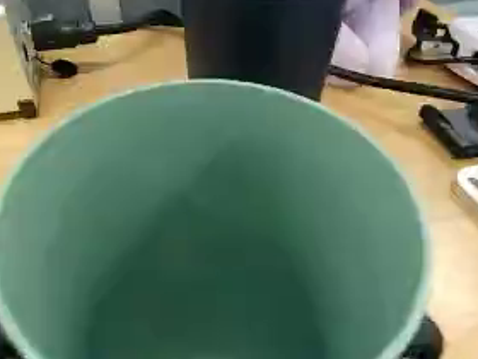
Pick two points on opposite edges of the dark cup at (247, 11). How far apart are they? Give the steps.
True size ≈ 7.6 cm
Endpoints: (182, 1), (338, 27)
Size in the image = sqrt((338 - 182)^2 + (27 - 1)^2) = 158 px
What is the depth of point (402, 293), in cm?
8.0
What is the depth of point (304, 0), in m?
0.17
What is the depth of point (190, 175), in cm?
13.5
